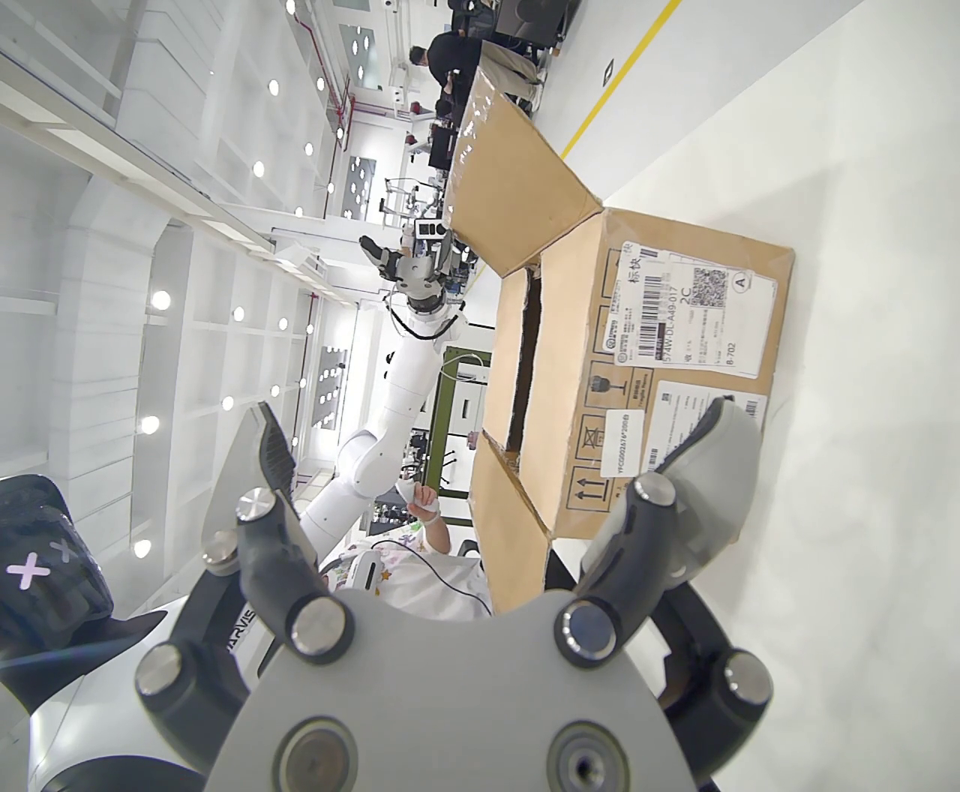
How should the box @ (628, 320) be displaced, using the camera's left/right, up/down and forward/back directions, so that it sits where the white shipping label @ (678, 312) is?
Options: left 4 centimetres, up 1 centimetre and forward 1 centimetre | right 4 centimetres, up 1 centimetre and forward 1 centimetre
right 4 centimetres, up 1 centimetre and forward 1 centimetre
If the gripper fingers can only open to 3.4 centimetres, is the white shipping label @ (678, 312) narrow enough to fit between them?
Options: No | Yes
No
